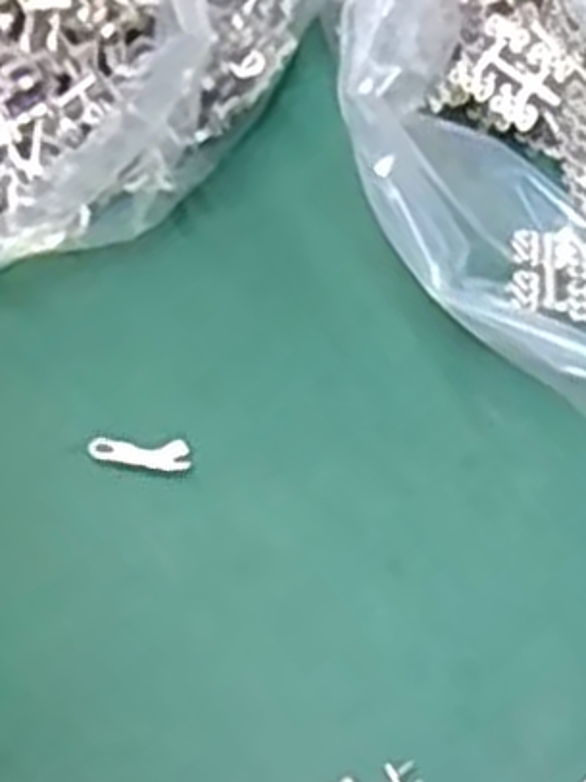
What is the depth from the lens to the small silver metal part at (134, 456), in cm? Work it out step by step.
Opposite edges: (88, 454), (192, 457)
Physical size across the line of sight: about 2.8 cm
Apparent size = sqrt((192 - 88)^2 + (457 - 454)^2) = 104 px
Focal length: about 1440 px
Distance = focal length * physical size / apparent size = 1440 * 2.8 / 104 = 38.8 cm
